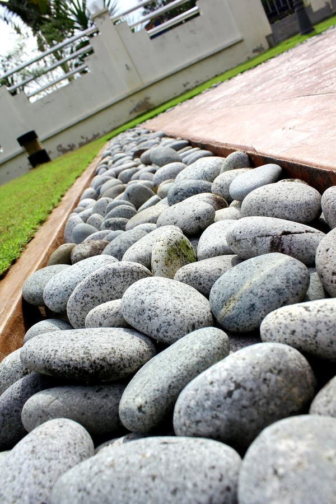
**Find the distance between the smooth river stone at (245,395) and the camera. Answer in centimeters.**
50.1 centimetres

